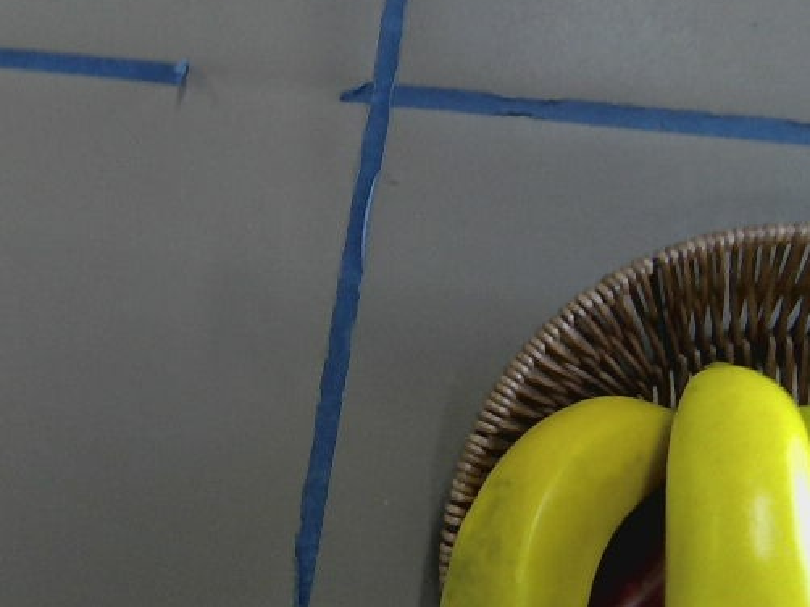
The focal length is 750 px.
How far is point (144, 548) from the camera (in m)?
0.308
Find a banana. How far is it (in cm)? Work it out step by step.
Pixel: (546, 514)
Edges: (475, 498), (600, 556)
Size in the image = sqrt((600 - 475)**2 + (556 - 498)**2) = 138 px
True size ~ 4.1 cm
Depth = focal length * true size / size in the image = 750 * 4.1 / 138 = 22.3 cm
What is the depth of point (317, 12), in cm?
32.7
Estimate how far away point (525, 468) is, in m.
0.235
